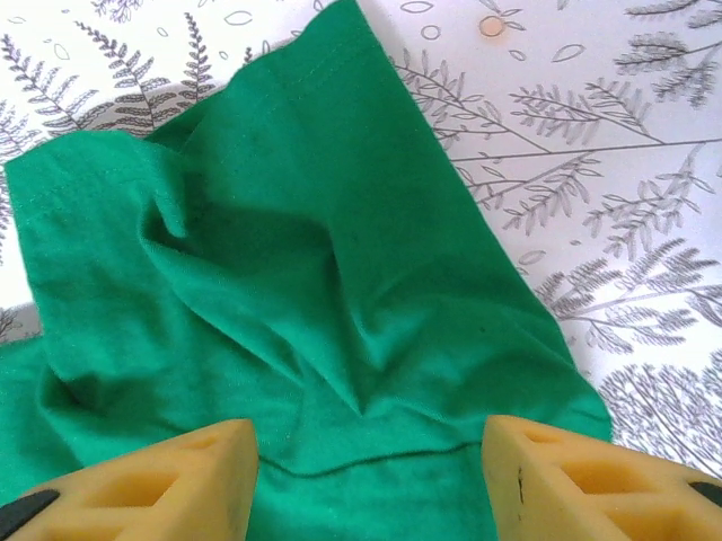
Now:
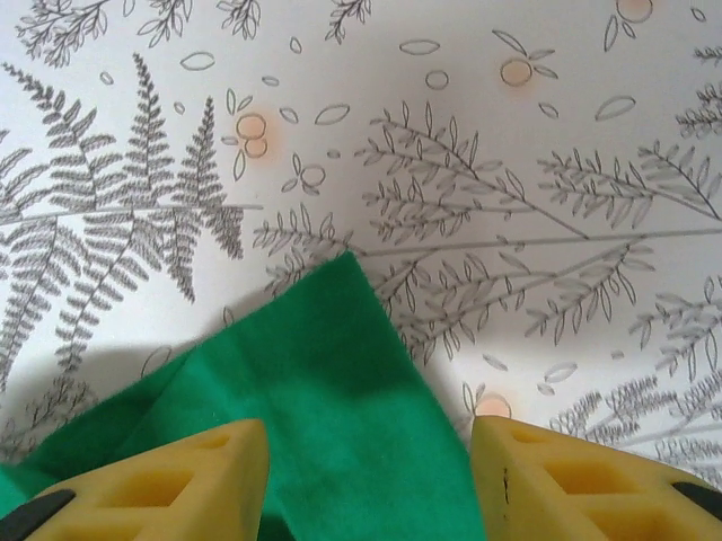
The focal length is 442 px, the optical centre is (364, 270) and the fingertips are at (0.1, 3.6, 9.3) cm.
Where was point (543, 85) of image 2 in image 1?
[513, 35]
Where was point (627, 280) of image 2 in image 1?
[581, 184]
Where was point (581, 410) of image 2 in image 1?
[549, 287]
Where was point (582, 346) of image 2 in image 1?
[548, 236]
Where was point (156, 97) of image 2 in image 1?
[204, 47]
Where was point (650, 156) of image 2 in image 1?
[595, 89]
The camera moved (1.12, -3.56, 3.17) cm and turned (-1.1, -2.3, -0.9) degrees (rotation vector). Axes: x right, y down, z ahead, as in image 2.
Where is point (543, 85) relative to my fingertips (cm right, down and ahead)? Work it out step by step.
Same point in image 1: (513, 35)
Lens distortion: small
With the camera's turn undone = (513, 35) rotated by (1.1, 2.3, 0.9) degrees = (539, 23)
Parallax in y = 23 - 85 = -62 px
Pixels from centre = 23 - 270 = -247 px
Depth = (focal length * move down - pixels from centre * move ahead) / parallax = (442 * (-3.56) - (-247) * 3.17) / (-62) = (-1573.52 - (-782.99)) / (-62) = -790.53 / (-62) = 12.8 cm
Right of the camera = (x - centre x) * depth / focal length = (543 - 364) * 12.8 / 442 = 5.2 cm
Down from the camera = (y - centre y) * depth / focal length = (85 - 270) * 12.8 / 442 = -5.4 cm
Offset = (right, down, depth) - fingertips = (5.2, -5.4, 12.8) - (0.1, 3.6, 9.3) = (5.1, -9.0, 3.5) cm
If I closed now, would that point be between the fingertips? no
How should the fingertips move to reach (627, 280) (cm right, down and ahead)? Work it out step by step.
Same point in image 1: (581, 184)
Lens distortion: small
With the camera's turn undone = (581, 184) rotated by (1.1, 2.3, 0.9) degrees = (606, 177)
Parallax in y = 177 - 280 = -103 px
Pixels from centre = 177 - 270 = -93 px
Depth = (focal length * move down - pixels from centre * move ahead) / parallax = (442 * (-3.56) - (-93) * 3.17) / (-103) = (-1573.52 - (-294.81)) / (-103) = -1278.71 / (-103) = 12.4 cm
Right of the camera = (x - centre x) * depth / focal length = (627 - 364) * 12.4 / 442 = 7.4 cm
Down from the camera = (y - centre y) * depth / focal length = (280 - 270) * 12.4 / 442 = 0.3 cm
Offset = (right, down, depth) - fingertips = (7.4, 0.3, 12.4) - (0.1, 3.6, 9.3) = (7.3, -3.3, 3.1) cm
If I closed now, would that point be between the fingertips? no
